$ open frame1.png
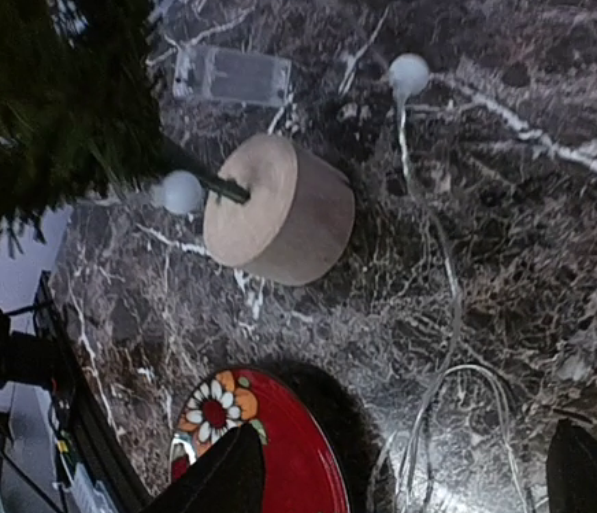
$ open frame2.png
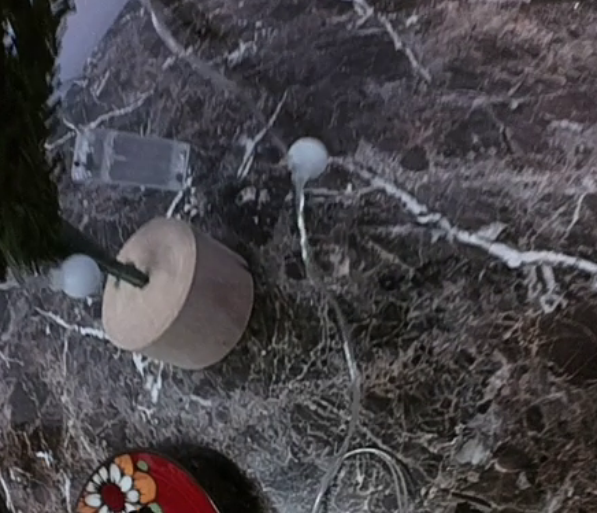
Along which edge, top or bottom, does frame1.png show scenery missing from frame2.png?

Bottom

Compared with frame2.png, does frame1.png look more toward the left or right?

Left

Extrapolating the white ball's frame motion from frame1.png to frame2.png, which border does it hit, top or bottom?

Bottom

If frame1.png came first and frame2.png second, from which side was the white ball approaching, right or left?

Right

